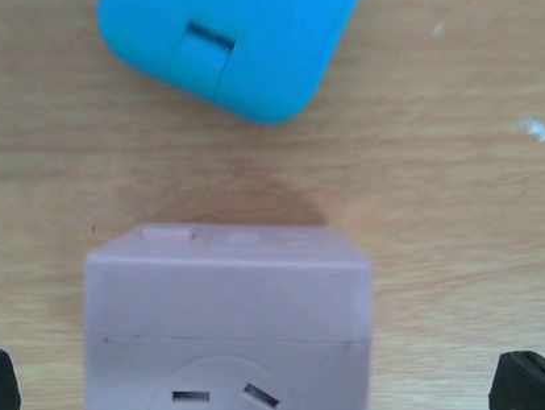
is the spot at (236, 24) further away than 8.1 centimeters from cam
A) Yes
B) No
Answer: A) Yes
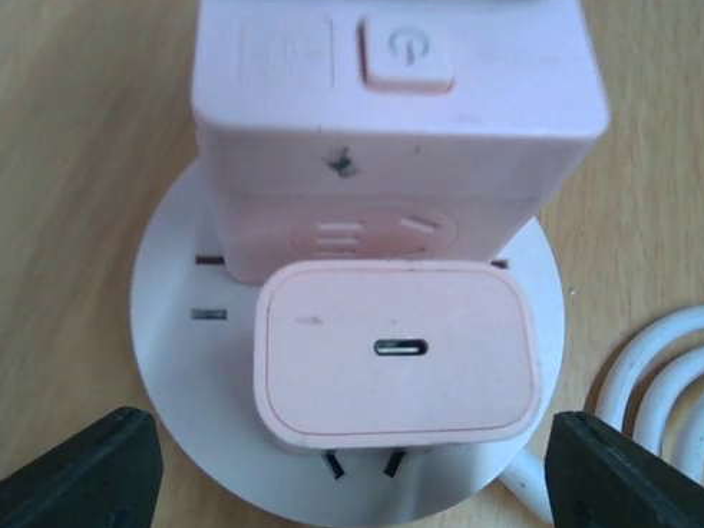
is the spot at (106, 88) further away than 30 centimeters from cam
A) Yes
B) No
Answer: B) No
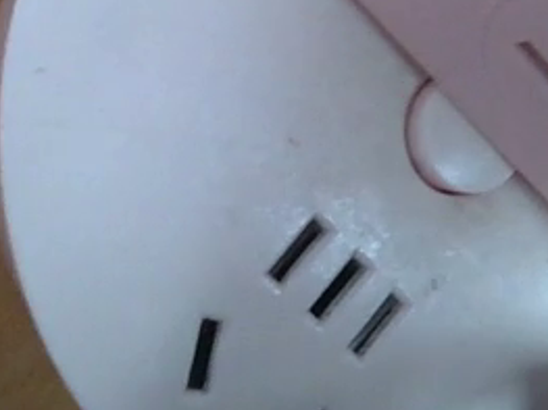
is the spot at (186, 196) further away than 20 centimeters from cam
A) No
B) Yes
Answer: A) No
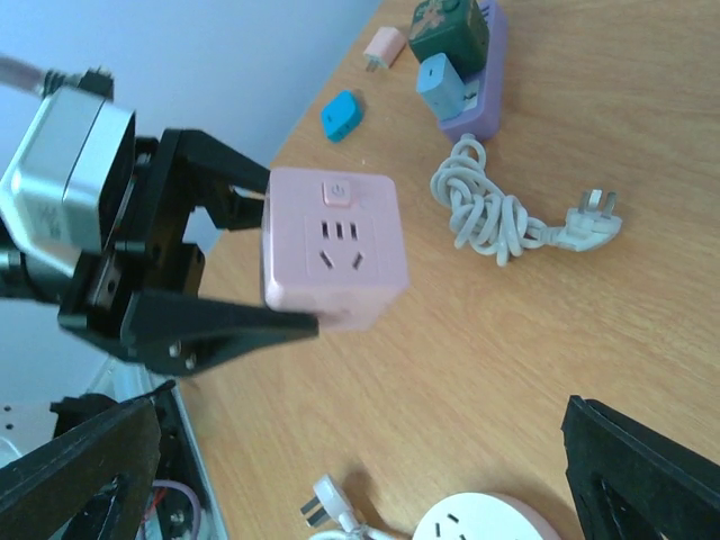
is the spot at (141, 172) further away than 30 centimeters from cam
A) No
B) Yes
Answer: A) No
